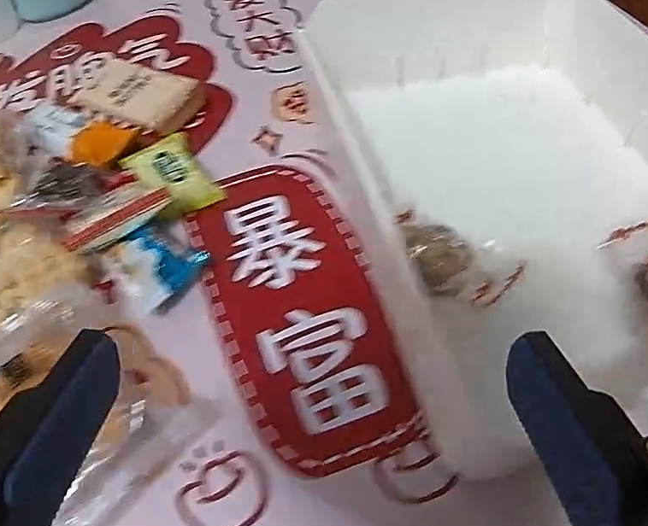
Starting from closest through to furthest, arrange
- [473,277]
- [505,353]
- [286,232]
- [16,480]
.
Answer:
[16,480] → [505,353] → [473,277] → [286,232]

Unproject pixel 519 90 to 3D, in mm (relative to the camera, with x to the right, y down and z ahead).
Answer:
(164, -139, 399)

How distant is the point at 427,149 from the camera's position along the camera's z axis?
1.189 ft

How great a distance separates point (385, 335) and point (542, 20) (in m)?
0.303

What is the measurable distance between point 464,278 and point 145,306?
7.13 inches

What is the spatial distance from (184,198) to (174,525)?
20.2 centimetres

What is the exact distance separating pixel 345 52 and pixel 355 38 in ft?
0.043

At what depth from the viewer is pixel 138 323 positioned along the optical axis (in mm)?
290

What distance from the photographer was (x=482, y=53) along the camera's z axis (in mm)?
398

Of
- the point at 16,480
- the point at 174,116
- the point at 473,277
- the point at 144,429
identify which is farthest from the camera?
the point at 174,116

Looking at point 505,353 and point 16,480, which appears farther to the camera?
point 505,353

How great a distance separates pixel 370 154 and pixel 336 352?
15.2cm

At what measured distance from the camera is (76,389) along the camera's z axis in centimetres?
9.1

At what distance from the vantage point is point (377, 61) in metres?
0.383

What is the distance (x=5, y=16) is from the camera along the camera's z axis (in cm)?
51.9

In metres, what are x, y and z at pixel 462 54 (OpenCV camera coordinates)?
(0.115, -0.168, 0.395)

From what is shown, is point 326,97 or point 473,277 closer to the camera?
point 326,97

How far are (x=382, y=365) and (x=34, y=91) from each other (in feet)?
1.395

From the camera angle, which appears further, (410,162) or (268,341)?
(410,162)

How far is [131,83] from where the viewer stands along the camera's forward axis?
0.415 metres

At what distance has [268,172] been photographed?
359 mm

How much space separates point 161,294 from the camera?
0.925 feet

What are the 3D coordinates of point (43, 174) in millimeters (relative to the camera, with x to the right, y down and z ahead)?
(-205, -60, 342)
